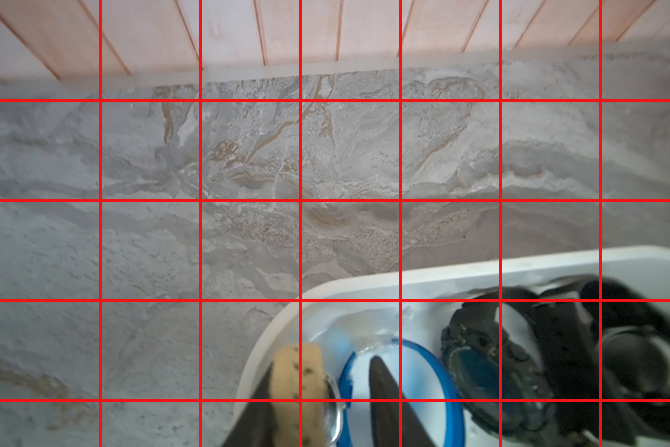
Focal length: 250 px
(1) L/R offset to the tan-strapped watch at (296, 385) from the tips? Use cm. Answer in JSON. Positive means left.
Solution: {"left_cm": 0.9}
